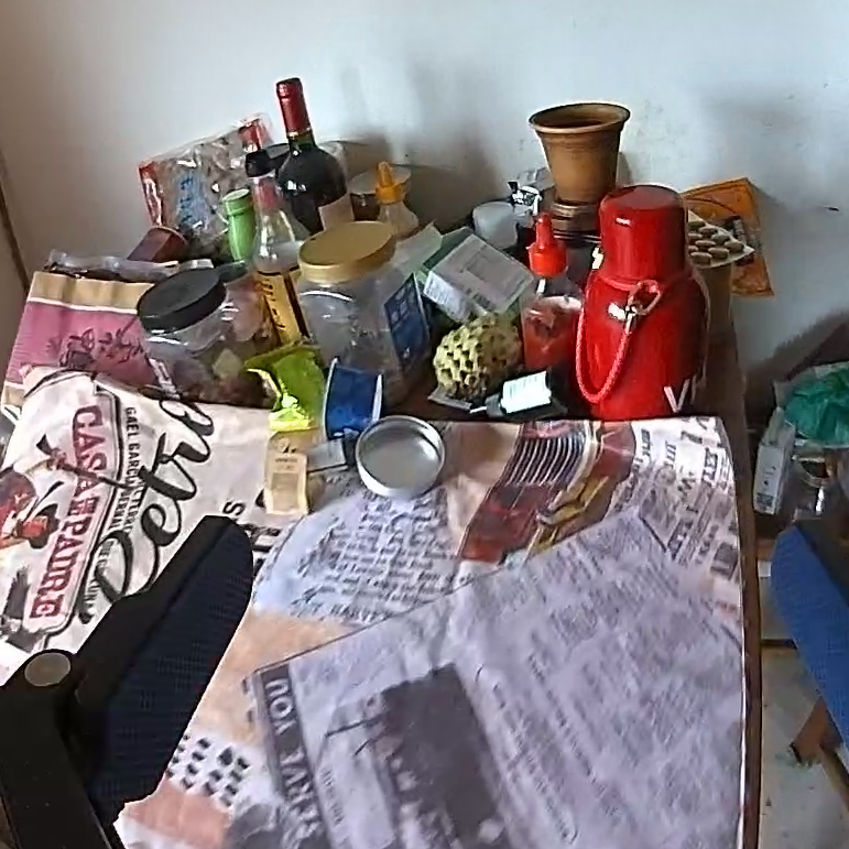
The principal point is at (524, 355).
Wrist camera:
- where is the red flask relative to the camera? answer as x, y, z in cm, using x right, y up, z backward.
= (9.4, 3.2, -47.4)
